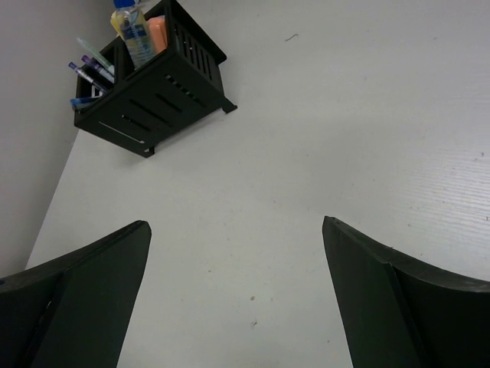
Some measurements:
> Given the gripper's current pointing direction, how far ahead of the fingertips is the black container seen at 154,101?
25.8 centimeters or so.
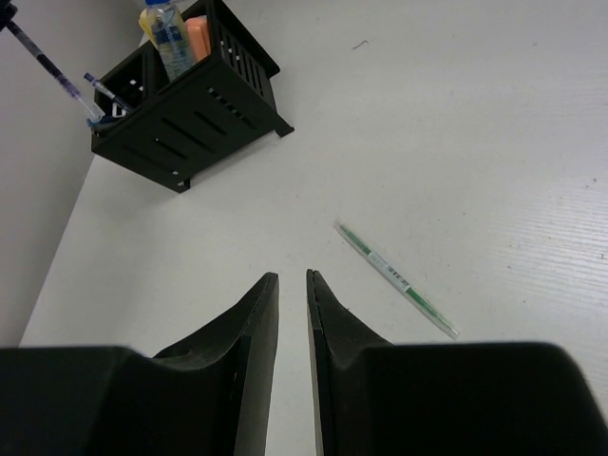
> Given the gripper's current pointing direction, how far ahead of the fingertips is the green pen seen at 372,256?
12.3 centimeters or so.
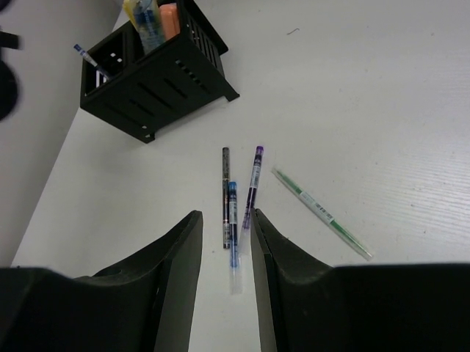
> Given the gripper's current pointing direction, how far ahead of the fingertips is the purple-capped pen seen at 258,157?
18.9 centimeters or so.
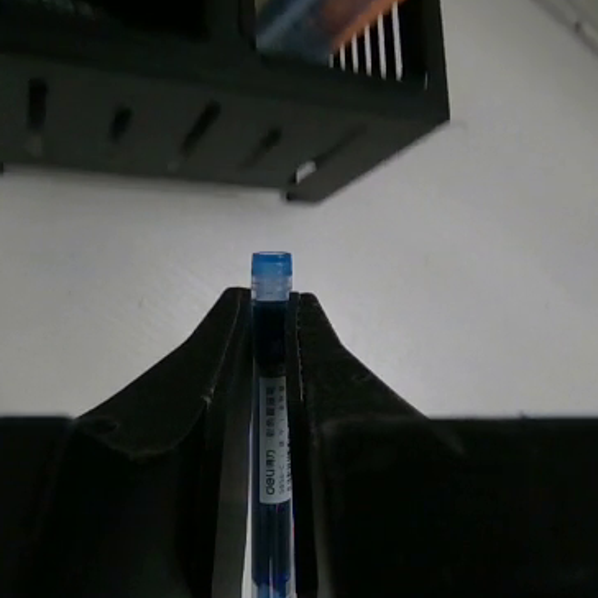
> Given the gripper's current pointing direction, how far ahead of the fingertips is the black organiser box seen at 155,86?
9.8 centimeters or so.
